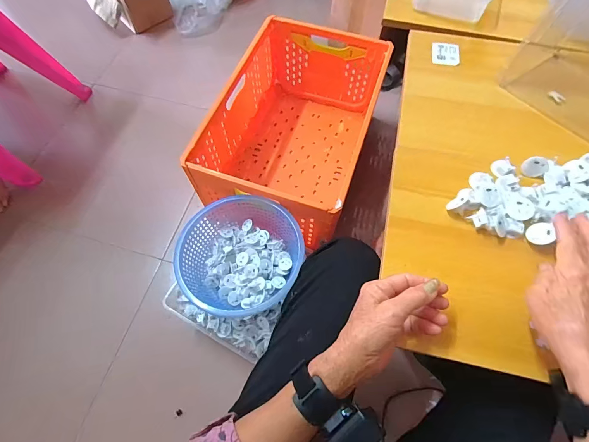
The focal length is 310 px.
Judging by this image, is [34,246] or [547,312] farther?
[34,246]

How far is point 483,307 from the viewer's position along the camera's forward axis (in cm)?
38.4

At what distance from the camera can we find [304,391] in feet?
1.029

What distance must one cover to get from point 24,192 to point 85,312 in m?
0.463

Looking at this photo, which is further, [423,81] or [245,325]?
[245,325]

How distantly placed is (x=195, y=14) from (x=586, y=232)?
1.569m

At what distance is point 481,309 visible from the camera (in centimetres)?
38.3

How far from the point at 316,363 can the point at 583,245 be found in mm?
311

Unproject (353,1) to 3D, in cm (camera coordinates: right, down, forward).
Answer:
(21.1, -78.7, 110.6)

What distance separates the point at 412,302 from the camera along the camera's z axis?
12.21 inches

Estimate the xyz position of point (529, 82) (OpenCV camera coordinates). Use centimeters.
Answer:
(41.4, -24.3, 54.2)

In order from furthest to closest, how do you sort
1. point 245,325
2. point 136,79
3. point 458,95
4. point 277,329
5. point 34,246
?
point 136,79 > point 34,246 > point 245,325 > point 458,95 > point 277,329

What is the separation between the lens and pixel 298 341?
0.430m

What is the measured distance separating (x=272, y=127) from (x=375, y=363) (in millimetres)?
977

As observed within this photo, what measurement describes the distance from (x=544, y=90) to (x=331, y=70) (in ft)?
2.239

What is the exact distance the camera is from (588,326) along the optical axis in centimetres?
28.3

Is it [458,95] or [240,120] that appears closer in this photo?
[458,95]

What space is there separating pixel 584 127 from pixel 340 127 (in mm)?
723

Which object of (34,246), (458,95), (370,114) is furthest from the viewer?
(370,114)

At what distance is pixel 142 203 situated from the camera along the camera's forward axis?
1287 millimetres

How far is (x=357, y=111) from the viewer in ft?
3.765

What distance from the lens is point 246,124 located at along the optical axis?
1.046 meters

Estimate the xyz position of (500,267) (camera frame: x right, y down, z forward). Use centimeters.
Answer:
(26.9, 6.0, 40.4)
